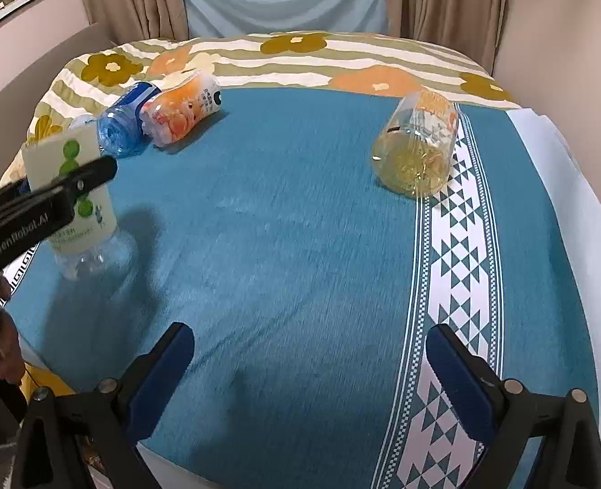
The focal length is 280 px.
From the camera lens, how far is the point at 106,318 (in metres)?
0.17

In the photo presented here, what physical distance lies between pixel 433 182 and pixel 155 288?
0.699 ft

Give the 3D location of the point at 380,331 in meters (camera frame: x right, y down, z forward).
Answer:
(0.046, 0.050, 0.152)

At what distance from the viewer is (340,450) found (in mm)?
117

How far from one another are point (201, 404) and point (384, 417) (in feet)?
0.34

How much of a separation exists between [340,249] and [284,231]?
0.136 ft

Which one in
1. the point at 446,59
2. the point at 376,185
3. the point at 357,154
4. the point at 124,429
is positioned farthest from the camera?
the point at 446,59

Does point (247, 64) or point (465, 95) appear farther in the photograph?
point (247, 64)

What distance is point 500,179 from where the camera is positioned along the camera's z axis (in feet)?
0.68

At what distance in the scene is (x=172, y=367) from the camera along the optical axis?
8.4cm

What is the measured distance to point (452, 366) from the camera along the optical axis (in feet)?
0.27

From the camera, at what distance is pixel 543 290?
0.14 metres

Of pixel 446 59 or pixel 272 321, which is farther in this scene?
pixel 446 59

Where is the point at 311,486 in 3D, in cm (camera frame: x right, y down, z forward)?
(0.5, 12.8, 10.6)

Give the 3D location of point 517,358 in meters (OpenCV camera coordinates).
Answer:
(0.139, 0.073, 0.127)

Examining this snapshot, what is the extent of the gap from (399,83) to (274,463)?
2.726 ft

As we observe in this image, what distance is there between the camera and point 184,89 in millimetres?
242

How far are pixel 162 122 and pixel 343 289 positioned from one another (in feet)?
0.76

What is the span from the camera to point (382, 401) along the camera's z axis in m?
0.13

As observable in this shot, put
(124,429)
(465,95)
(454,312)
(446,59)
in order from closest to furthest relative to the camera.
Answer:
(124,429) → (454,312) → (465,95) → (446,59)

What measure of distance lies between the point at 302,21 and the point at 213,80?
1.31 m

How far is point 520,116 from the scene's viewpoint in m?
0.25

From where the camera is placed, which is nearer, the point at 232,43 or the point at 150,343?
the point at 150,343
